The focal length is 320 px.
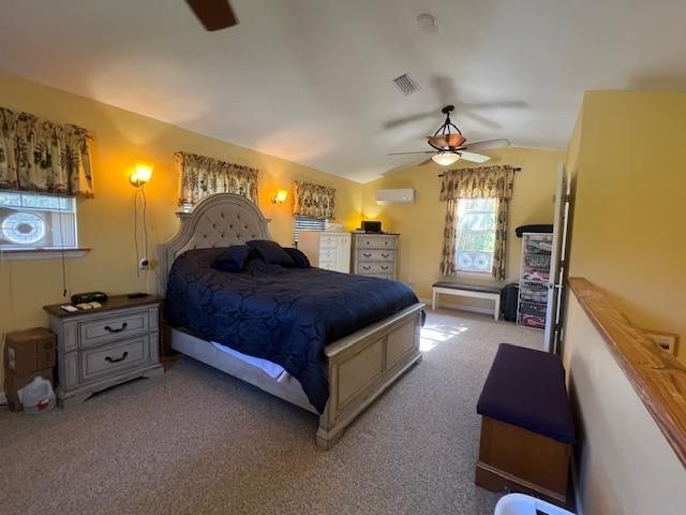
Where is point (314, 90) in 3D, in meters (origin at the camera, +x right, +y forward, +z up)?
(-0.27, 3.08, 1.61)

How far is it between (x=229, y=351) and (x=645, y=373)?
243 cm

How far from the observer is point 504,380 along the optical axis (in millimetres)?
1924

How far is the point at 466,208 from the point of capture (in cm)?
564

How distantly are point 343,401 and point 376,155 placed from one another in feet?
13.2

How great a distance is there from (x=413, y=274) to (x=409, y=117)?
10.6 ft

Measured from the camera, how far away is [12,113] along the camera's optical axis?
2287 mm

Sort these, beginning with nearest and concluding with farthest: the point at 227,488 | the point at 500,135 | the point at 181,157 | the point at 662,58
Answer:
the point at 227,488, the point at 662,58, the point at 181,157, the point at 500,135

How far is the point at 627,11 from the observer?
179 cm

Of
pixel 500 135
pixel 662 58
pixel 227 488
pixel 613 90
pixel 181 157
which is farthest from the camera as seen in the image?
pixel 500 135

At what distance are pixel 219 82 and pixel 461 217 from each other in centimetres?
440

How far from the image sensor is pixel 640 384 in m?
0.90

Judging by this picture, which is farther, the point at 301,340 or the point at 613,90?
the point at 613,90

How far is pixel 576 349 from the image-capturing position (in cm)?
228

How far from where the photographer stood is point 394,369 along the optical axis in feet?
9.32

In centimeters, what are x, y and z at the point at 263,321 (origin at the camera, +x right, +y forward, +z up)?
(-55, 221, -44)

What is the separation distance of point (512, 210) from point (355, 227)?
9.33ft

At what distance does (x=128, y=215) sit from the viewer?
3.02 metres

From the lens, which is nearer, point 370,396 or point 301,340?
point 301,340

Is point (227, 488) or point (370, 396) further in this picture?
point (370, 396)

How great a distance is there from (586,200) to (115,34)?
378 centimetres

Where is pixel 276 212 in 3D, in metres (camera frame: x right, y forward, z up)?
(-0.97, 4.61, 0.64)

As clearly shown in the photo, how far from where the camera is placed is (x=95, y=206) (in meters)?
2.79
